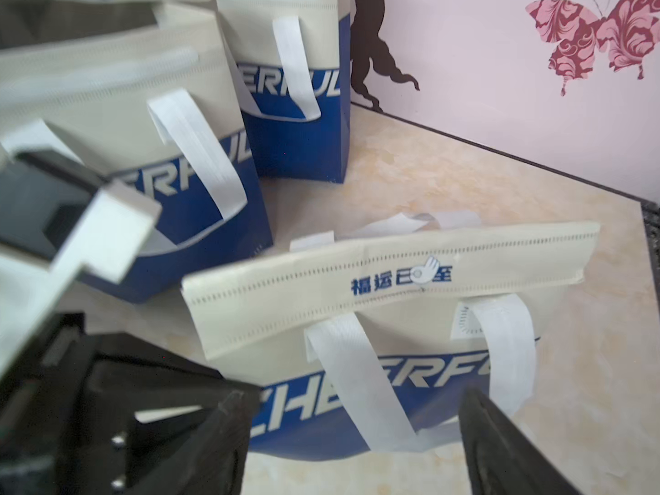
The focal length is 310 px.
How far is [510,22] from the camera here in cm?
42.4

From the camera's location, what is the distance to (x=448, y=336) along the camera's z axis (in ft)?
0.56

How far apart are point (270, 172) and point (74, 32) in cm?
27.6

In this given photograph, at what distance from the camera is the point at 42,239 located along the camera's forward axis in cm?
11.2

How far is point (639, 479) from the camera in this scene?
30.4 centimetres

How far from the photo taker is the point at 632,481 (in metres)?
0.30

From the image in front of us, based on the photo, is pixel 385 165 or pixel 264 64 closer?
pixel 264 64

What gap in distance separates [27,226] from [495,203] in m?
0.53

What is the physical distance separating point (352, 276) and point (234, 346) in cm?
6.1

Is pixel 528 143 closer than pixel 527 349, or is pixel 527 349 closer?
pixel 527 349

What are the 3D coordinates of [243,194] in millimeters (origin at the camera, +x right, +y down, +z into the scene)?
(-72, -42, 263)

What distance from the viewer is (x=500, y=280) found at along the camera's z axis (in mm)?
149

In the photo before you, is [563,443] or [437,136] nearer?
[563,443]

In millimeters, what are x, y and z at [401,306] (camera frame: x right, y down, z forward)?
(37, 27, 153)

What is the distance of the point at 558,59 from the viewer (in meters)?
0.43

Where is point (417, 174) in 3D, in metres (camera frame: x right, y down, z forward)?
(0.151, -0.118, 0.508)

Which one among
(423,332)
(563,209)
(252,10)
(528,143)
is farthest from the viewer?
(528,143)

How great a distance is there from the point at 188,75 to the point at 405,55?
44.2 centimetres

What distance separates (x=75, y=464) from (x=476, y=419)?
13.8cm

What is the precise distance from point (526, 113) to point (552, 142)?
7.4 centimetres

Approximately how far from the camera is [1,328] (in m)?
0.12

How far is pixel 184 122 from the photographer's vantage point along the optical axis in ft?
0.72

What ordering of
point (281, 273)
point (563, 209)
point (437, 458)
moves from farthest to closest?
point (563, 209)
point (437, 458)
point (281, 273)
